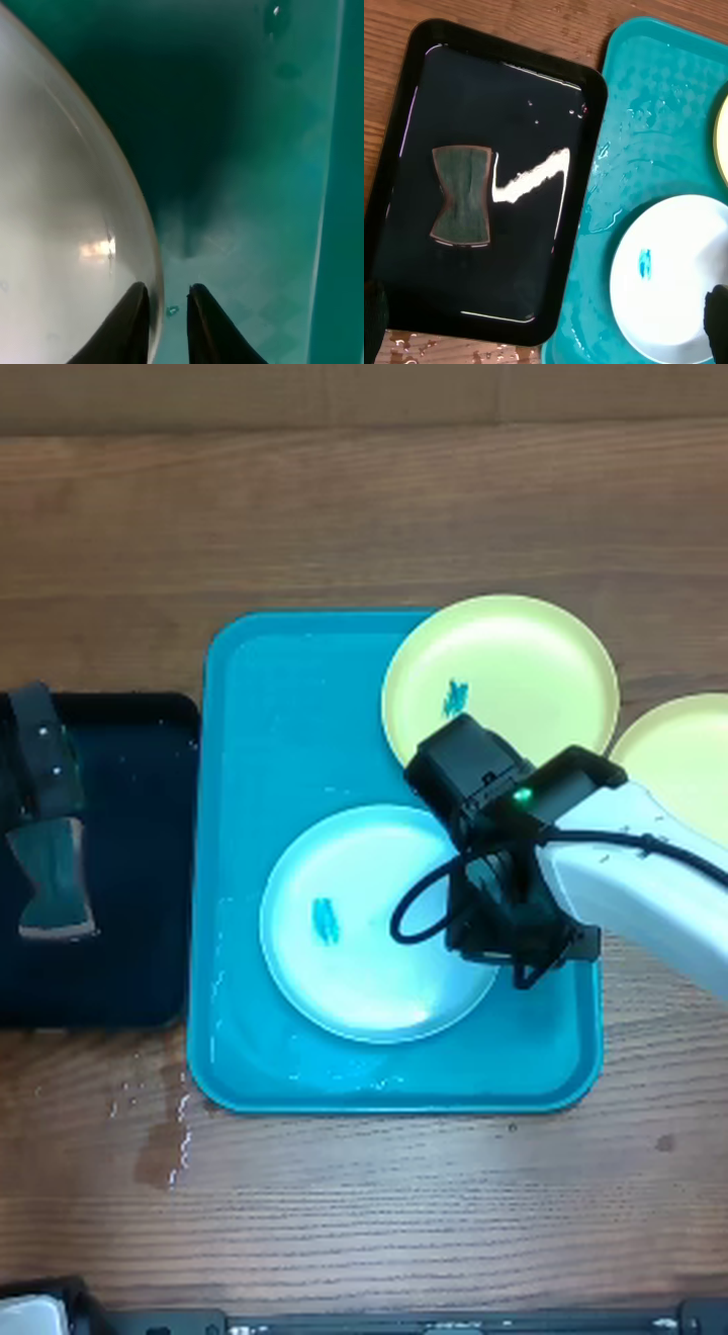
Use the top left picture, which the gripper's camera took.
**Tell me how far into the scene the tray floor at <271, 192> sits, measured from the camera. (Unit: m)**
Maybe 0.100 m.

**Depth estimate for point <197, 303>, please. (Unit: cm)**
About 7.8 cm.

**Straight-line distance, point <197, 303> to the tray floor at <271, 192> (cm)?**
That's roughly 4.1 cm.

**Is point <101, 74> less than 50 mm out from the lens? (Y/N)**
N

